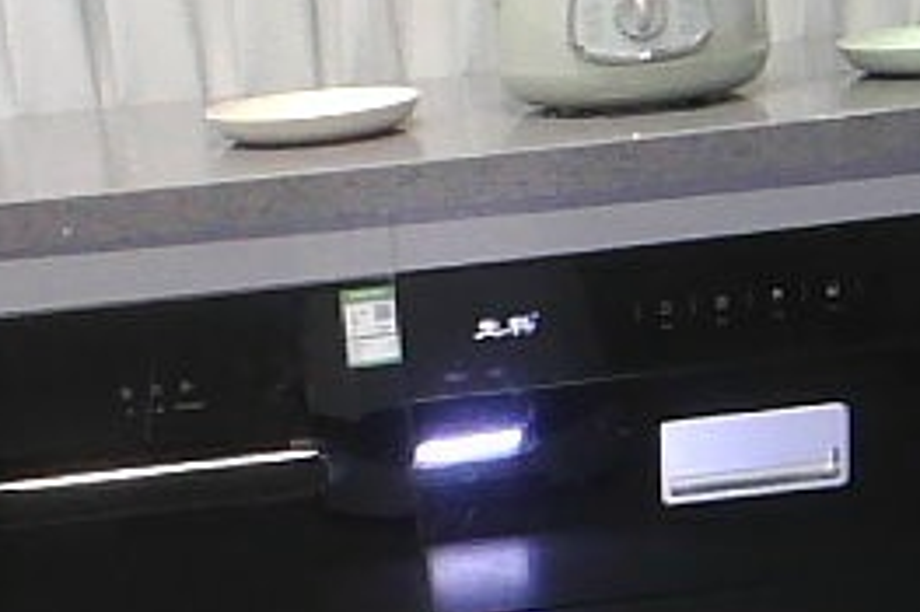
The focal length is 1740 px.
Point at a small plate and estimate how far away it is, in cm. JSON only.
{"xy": [344, 110], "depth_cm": 147.7}
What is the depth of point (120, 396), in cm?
141.7
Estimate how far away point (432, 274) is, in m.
1.407
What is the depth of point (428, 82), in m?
1.908
